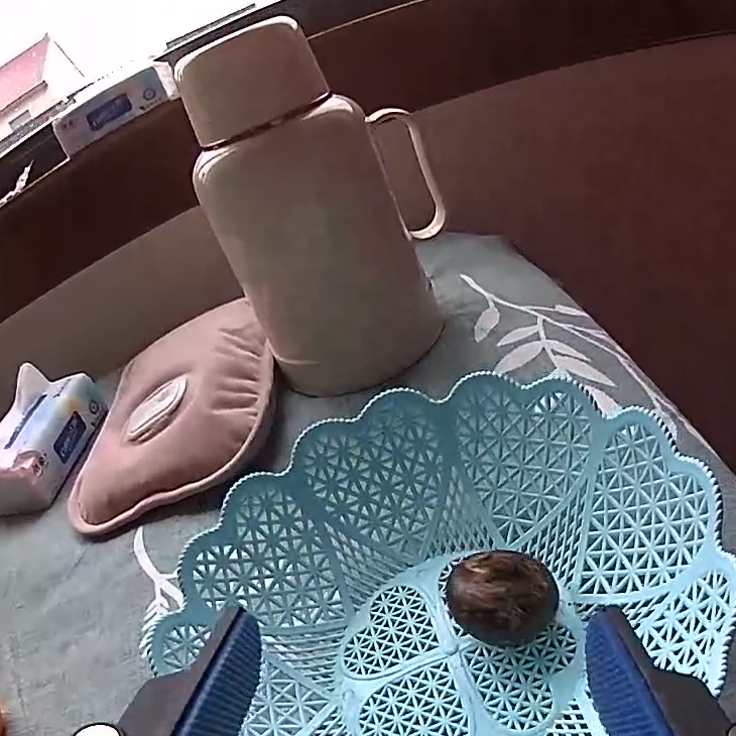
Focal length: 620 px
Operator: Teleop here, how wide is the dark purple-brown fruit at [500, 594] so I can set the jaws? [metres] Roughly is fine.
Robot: 0.04 metres
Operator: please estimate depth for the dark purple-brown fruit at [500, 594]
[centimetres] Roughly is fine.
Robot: 22 centimetres
